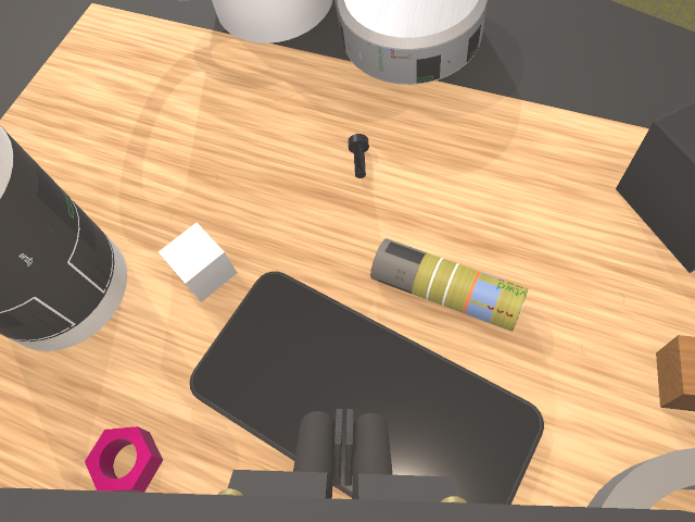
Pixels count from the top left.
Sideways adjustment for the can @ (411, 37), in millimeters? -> Right by 32 millimeters
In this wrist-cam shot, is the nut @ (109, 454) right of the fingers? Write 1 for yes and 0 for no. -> 0
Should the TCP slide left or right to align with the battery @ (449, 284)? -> Right
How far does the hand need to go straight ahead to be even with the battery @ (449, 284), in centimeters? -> 12.6 centimeters
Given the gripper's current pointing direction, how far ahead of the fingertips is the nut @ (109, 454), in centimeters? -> 9.8 centimeters
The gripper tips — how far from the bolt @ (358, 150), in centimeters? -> 20.2 centimeters
